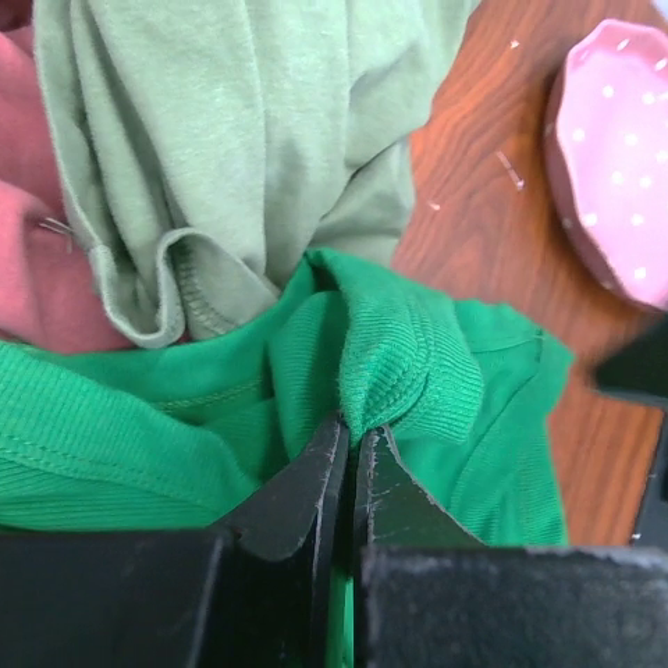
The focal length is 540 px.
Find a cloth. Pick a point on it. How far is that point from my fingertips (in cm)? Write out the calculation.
Where the fingertips would meet: at (357, 428), depth ≈ 14.8 cm
Cloth: at (9, 277), depth ≈ 12.9 cm
Forward = object depth - fingertip depth = 12.9 - 14.8 = -1.9 cm
Right of the fingertips ≈ -8.3 cm
Down from the fingertips ≈ -3.9 cm
Total distance = √(forward² + right² + down²) = √((-1.9)² + (-8.3)² + (-3.9)²) = 9.4 cm
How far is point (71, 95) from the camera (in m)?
0.139
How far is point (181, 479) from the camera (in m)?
0.155
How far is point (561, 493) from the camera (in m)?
0.292
